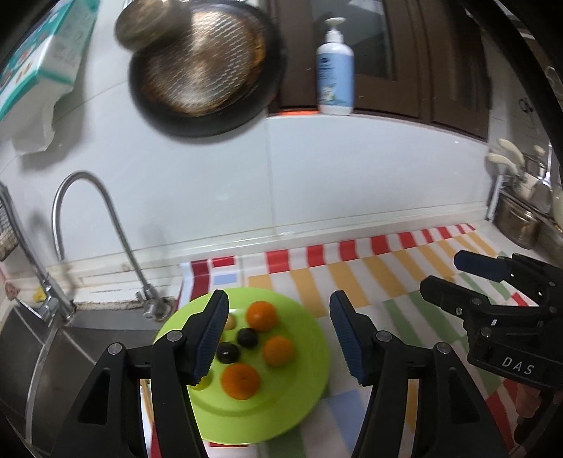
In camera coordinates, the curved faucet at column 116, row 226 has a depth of 0.221 m.
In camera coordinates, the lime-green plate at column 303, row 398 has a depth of 0.175 m.
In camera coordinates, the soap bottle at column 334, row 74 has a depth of 0.260 m.
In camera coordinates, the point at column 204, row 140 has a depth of 0.279 m.
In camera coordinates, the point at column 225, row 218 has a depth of 0.353 m.
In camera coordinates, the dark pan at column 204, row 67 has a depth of 0.189 m.
